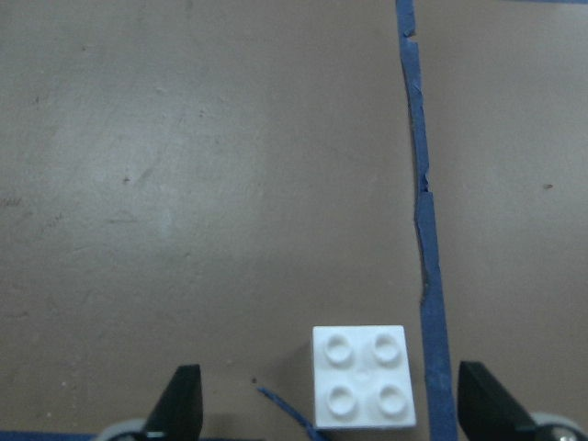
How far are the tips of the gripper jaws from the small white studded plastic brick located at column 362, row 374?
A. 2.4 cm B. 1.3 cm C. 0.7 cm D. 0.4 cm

A

